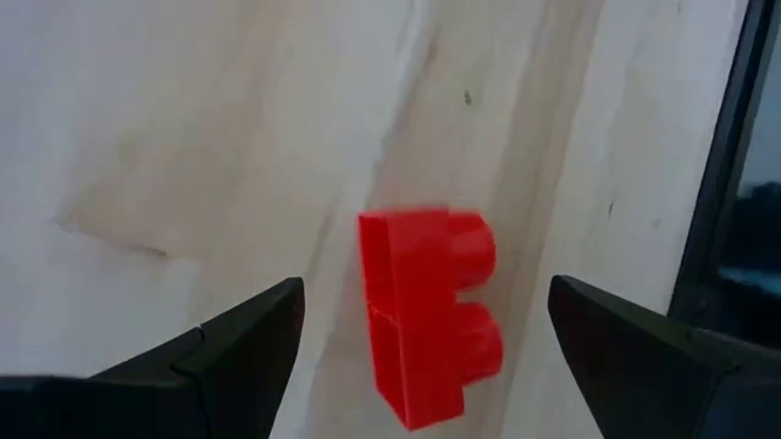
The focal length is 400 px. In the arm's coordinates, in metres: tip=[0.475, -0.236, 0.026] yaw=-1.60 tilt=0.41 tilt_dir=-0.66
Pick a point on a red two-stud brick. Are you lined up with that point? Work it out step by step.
Red two-stud brick: pixel (428, 311)
Where the gripper would land: (429, 291)
Error right in the image ≈ -0.001 m
Error up in the image ≈ -0.005 m
Image right, in the arm's axes = (cos(yaw), sin(yaw)) = (cos(-1.60), sin(-1.60)) = (-0.029, -1.000)
Image up, in the arm's axes = (-sin(yaw), cos(yaw)) = (1.000, -0.029)
Move = error right × image right + error up × image up = -0.001 × (-0.029, -1.000) + (-0.005) × (1.000, -0.029) = (-0.005, 0.001) m
Goal = tip + move = (0.475, -0.236) + (-0.005, 0.001) = (0.470, -0.235) m
Length of the move = √((-0.005)² + 0.001²) = 0.005 m
Lined up (within 0.02 m)? 0.005 < 0.02, so yes
